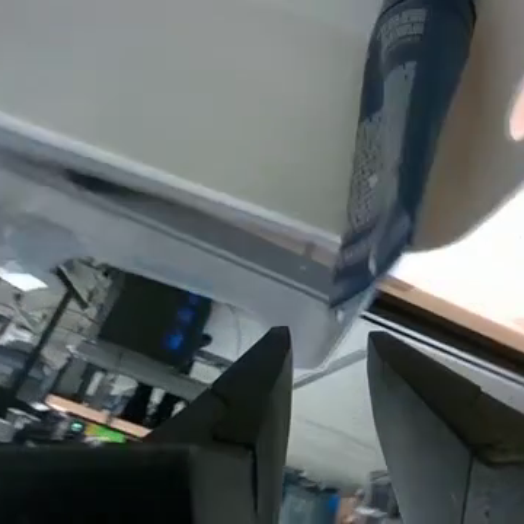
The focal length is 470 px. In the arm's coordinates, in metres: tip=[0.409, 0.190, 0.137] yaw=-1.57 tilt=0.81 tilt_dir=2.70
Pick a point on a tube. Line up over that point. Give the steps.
Tube: pixel (395, 131)
Where the gripper would land: (360, 278)
Offset right in the image ~ -0.004 m
Offset up in the image ~ 0.022 m
Image right, in the arm's axes = (cos(yaw), sin(yaw)) = (cos(-1.57), sin(-1.57)) = (0.001, -1.000)
Image up, in the arm's axes = (-sin(yaw), cos(yaw)) = (1.000, 0.001)
Move = offset right * image right + offset up * image up = -0.004 * (0.001, -1.000) + 0.022 * (1.000, 0.001) = (0.022, 0.004) m
New position = tip + move = (0.409, 0.190) + (0.022, 0.004) = (0.431, 0.194) m
Distance to move = sqrt(0.022**2 + 0.004**2) = 0.022 m
Lined up before moving (within 0.02 m)? 0.022 >= 0.02, so no
